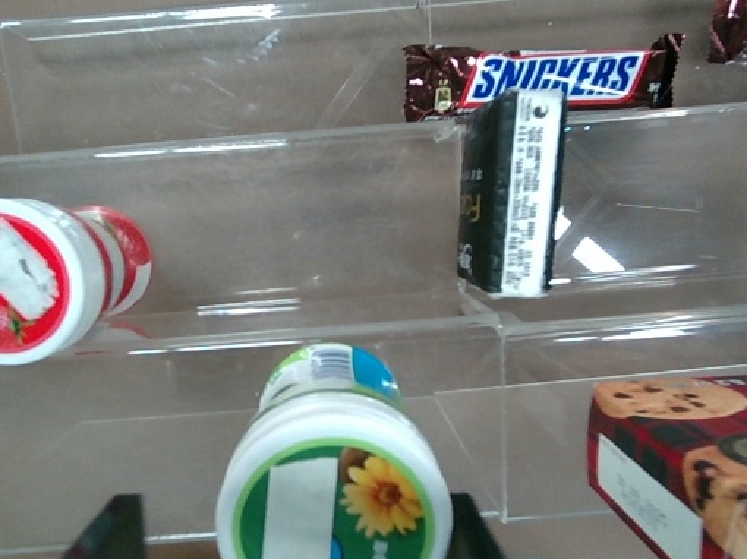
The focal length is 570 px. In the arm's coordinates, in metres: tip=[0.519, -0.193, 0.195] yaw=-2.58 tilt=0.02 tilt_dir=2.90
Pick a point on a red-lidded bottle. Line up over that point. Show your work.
Red-lidded bottle: pixel (25, 275)
Going straight down, the gripper lands at: (295, 506)
Offset right in the picture ≈ -0.085 m
Offset up in the picture ≈ 0.063 m
Picture right, in the arm's axes = (cos(yaw), sin(yaw)) = (cos(-2.58), sin(-2.58)) = (-0.846, -0.533)
Picture up, in the arm's axes = (-sin(yaw), cos(yaw)) = (0.533, -0.846)
Move = offset right * picture right + offset up * picture up = -0.085 * (-0.846, -0.533) + 0.063 * (0.533, -0.846) = (0.105, -0.008) m
Target = tip + move = (0.519, -0.193) + (0.105, -0.008) = (0.624, -0.201) m
Length of the move = sqrt(0.105^2 + (-0.008)^2) = 0.105 m
Lined up to begin with (within 0.02 m)? 0.105 >= 0.02, so no
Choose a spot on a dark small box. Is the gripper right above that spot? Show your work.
Dark small box: pixel (514, 192)
Going straight down, the gripper lands at: (295, 506)
Offset right in the picture ≈ 0.080 m
Offset up in the picture ≈ 0.087 m
Picture right, in the arm's axes = (cos(yaw), sin(yaw)) = (cos(-2.58), sin(-2.58)) = (-0.846, -0.533)
Picture up, in the arm's axes = (-sin(yaw), cos(yaw)) = (0.533, -0.846)
Move = offset right * picture right + offset up * picture up = 0.080 * (-0.846, -0.533) + 0.087 * (0.533, -0.846) = (-0.021, -0.116) m
Target = tip + move = (0.519, -0.193) + (-0.021, -0.116) = (0.498, -0.309) m
Length of the move = sqrt((-0.021)^2 + (-0.116)^2) = 0.118 m
Lined up (within 0.02 m)? 0.118 >= 0.02, so no
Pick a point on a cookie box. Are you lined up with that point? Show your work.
Cookie box: pixel (705, 495)
Going straight down, the gripper lands at: (295, 506)
Offset right in the picture ≈ 0.105 m
Offset up in the picture ≈ 0.006 m
Picture right, in the arm's axes = (cos(yaw), sin(yaw)) = (cos(-2.58), sin(-2.58)) = (-0.846, -0.533)
Picture up, in the arm's axes = (-sin(yaw), cos(yaw)) = (0.533, -0.846)
Move = offset right * picture right + offset up * picture up = 0.105 * (-0.846, -0.533) + 0.006 * (0.533, -0.846) = (-0.086, -0.061) m
Target = tip + move = (0.519, -0.193) + (-0.086, -0.061) = (0.433, -0.254) m
Length of the move = sqrt((-0.086)^2 + (-0.061)^2) = 0.105 m
Lined up (within 0.02 m)? 0.105 >= 0.02, so no
